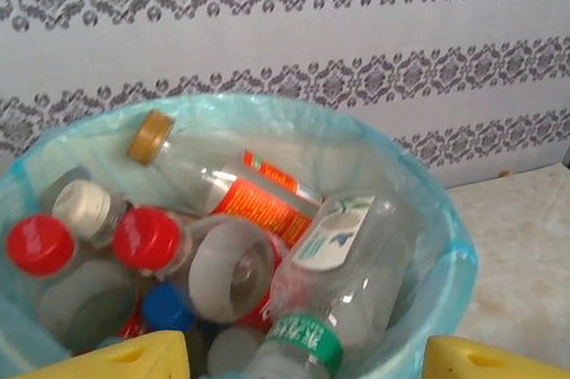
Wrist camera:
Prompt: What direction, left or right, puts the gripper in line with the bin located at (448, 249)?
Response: right

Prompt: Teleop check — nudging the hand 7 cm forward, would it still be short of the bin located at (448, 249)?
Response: yes

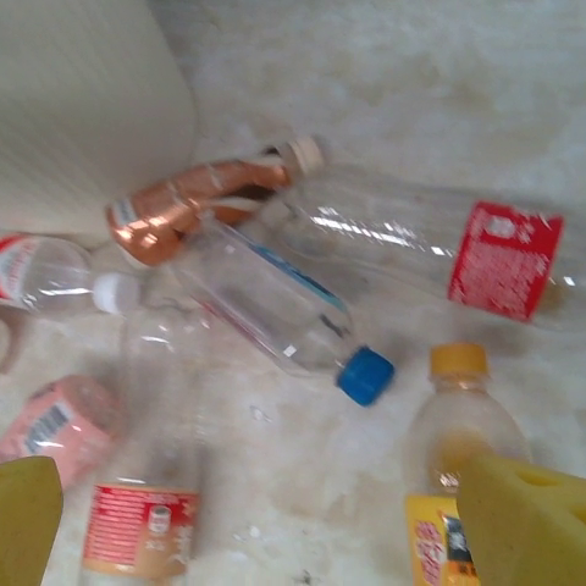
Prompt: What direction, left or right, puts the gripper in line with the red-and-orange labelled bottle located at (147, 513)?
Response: left

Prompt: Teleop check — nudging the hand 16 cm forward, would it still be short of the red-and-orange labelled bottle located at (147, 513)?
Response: no

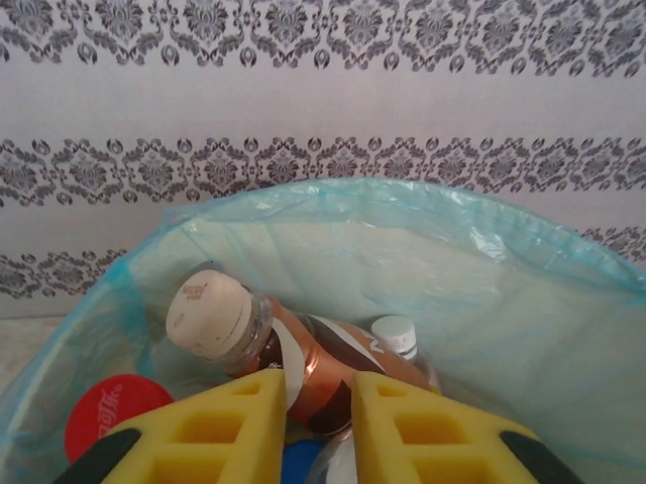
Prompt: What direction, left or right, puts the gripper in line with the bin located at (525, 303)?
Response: right

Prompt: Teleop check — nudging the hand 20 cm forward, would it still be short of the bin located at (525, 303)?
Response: no

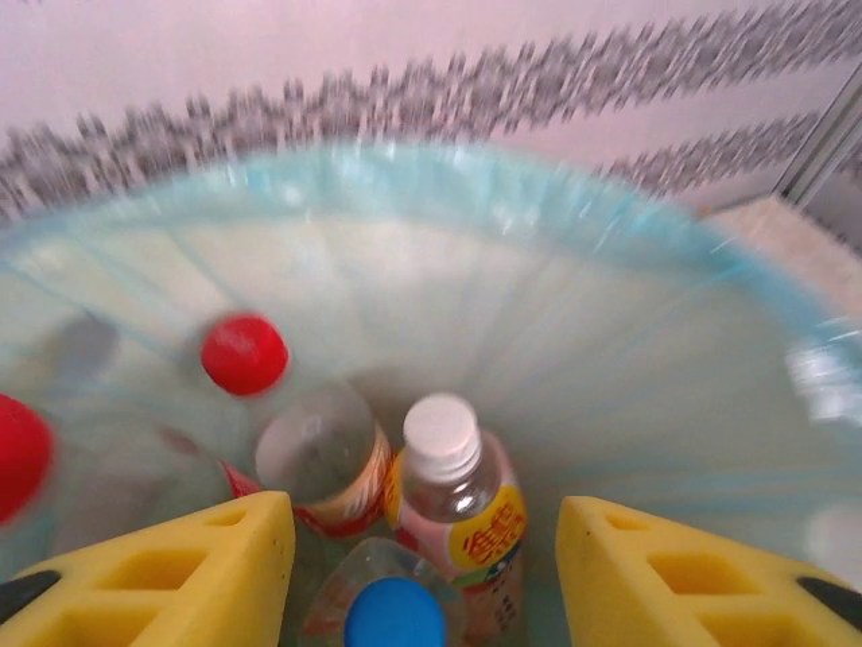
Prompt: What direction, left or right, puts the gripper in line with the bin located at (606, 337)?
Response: right

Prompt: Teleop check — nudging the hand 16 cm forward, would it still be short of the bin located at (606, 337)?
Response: no

